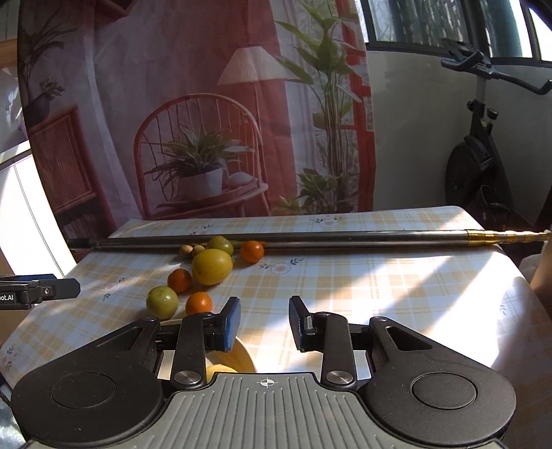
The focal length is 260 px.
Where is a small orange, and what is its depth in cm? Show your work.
Position in the image: (179, 279)
Edge pixels: (171, 272), (188, 288)
Apparent span = √((188 − 171)² + (288 − 272)²) = 23 px
True span ≈ 3.6 cm
Depth = focal length × true span / apparent span = 260 × 3.6 / 23 = 40.7 cm
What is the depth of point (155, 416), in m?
0.040
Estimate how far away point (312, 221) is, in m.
0.530
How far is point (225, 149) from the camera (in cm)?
77.0
